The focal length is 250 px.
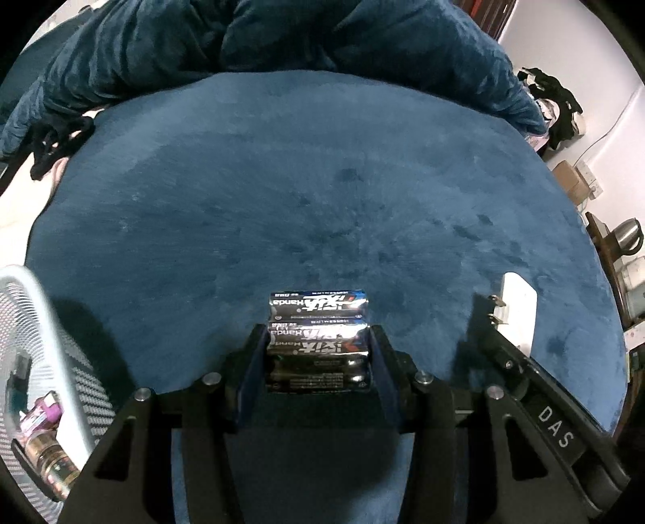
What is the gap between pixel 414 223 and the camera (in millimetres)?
215

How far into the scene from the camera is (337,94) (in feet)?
1.11

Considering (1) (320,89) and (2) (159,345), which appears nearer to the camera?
(2) (159,345)

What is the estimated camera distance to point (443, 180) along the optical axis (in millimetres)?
257

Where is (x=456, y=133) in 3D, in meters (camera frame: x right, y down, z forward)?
(0.236, -0.239, 0.342)

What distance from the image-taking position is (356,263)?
7.34 inches

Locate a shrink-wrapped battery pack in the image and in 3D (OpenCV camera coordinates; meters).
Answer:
(319, 323), at (-0.001, 0.025, 0.113)

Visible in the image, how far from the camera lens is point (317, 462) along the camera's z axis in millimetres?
117

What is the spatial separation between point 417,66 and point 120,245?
586 mm

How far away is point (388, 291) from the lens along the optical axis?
7.02 inches

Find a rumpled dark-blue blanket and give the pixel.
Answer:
(242, 53)

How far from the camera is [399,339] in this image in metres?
0.16

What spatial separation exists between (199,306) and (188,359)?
1.47 inches

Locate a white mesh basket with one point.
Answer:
(36, 290)

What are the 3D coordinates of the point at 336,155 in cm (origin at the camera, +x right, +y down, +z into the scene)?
(1.6, -12.3, 24.8)

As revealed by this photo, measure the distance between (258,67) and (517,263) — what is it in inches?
21.44

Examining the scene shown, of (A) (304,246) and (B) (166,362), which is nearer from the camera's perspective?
(B) (166,362)

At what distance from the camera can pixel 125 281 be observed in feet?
0.49

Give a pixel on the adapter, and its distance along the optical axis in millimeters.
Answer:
[518,315], 129 millimeters

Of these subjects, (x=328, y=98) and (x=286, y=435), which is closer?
(x=286, y=435)

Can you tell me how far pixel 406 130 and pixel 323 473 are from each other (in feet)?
1.31
